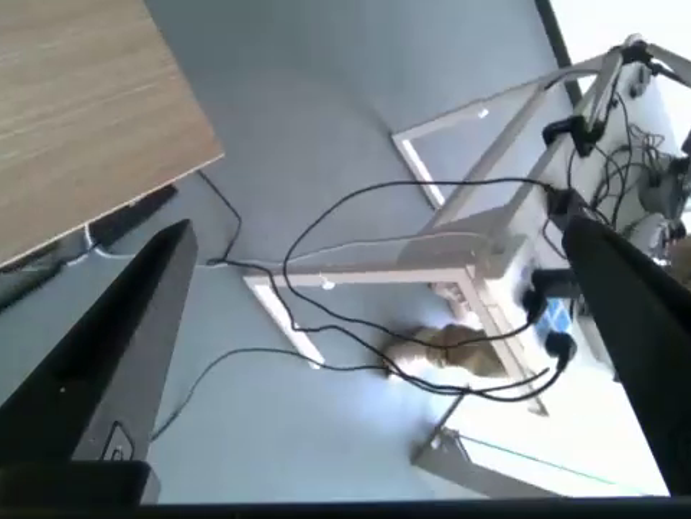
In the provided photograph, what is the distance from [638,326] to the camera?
9.5 centimetres

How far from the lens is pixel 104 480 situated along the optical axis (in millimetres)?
61

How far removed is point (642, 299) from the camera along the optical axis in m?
0.09

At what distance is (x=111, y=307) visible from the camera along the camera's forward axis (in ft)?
0.30

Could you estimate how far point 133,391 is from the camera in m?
0.09

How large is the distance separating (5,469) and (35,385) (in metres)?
0.02

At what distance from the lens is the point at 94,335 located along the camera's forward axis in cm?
8.4

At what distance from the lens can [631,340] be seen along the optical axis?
0.318ft

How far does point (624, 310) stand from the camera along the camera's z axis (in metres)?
0.10

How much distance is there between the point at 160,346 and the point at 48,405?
0.095ft

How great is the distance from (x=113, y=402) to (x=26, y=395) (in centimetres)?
1.3

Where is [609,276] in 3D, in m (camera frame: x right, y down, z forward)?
(0.059, 0.004, 0.105)

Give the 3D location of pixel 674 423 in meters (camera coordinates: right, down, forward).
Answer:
(0.059, 0.030, 0.085)

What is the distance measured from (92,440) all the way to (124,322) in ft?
0.08

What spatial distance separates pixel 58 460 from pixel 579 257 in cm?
11.7

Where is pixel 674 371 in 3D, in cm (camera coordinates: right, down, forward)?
(6.0, 2.0, 8.5)

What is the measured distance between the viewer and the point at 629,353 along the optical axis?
0.10 m

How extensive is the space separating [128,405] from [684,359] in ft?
0.33
